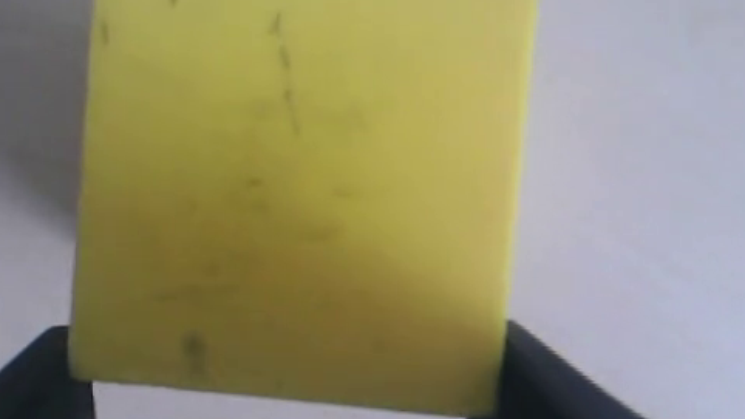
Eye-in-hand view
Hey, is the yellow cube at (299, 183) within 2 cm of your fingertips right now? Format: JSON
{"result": false}
